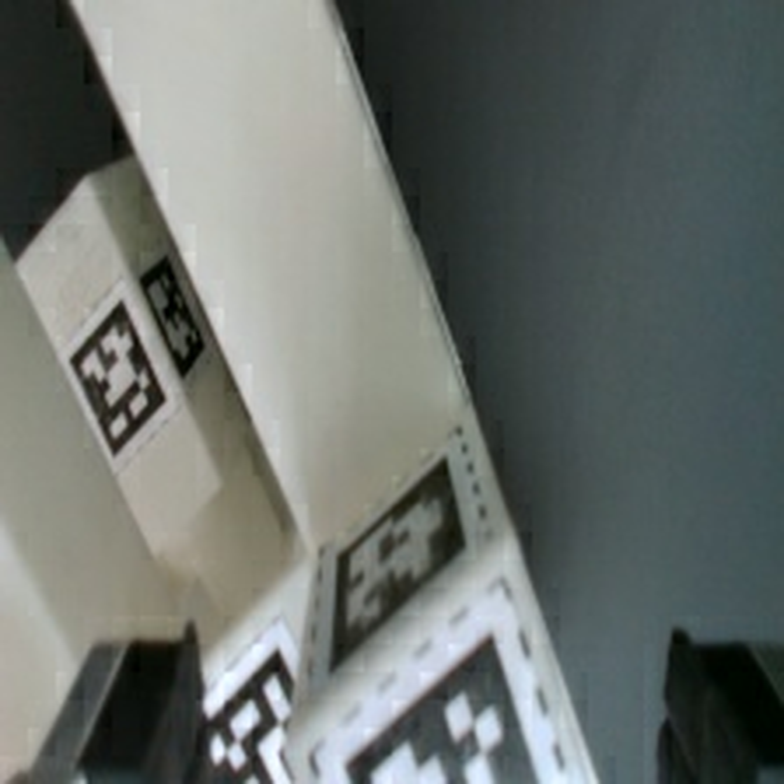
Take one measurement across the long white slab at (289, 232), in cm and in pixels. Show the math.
Real size ≈ 3.1 cm
Opposite edges: (193, 274), (392, 188)
Size in pixels = sqrt((392 - 193)^2 + (274 - 188)^2) = 217 px
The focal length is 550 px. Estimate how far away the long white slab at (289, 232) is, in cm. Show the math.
Distance from the camera = focal length * real size / size in pixels = 550 * 3.1 / 217 = 7.9 cm
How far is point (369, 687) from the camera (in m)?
0.06
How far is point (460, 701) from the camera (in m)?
0.06
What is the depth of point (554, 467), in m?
0.20
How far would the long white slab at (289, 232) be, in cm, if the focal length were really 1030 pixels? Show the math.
Distance from the camera = focal length * real size / size in pixels = 1030 * 3.1 / 217 = 14.7 cm
